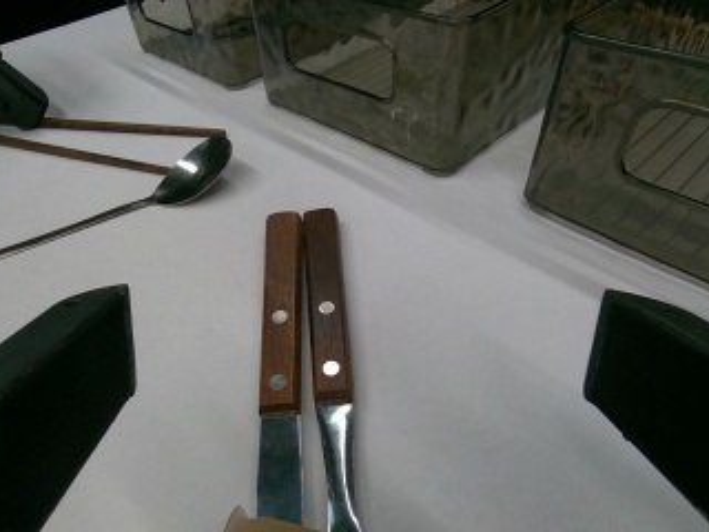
From where the camera sits, does the spot at pixel (506, 373) lie nearer than the spoon near (63, 227)?
A) Yes
B) No
Answer: A) Yes
How far is the spot at pixel (413, 482) from where the picture was taken?
A) 144mm
B) 94mm
C) 219mm
D) 62mm
Answer: A) 144mm
At what distance from the camera does the spot at pixel (260, 353) appear?
A) 57mm
B) 101mm
C) 178mm
D) 317mm
Answer: C) 178mm
